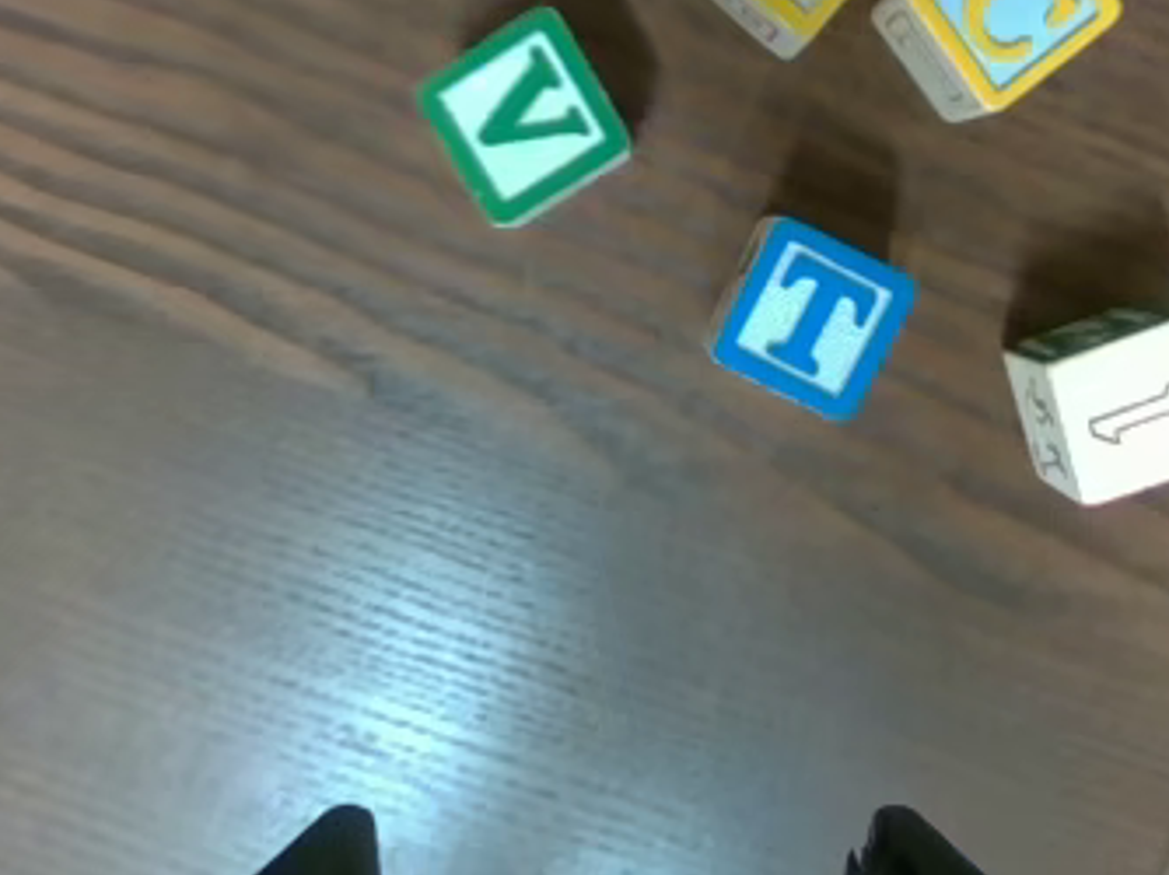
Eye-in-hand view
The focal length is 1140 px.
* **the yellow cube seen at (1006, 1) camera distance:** 20.2 centimeters
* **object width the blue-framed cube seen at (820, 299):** 3.1 centimeters
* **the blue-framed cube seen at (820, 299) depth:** 21.5 centimeters
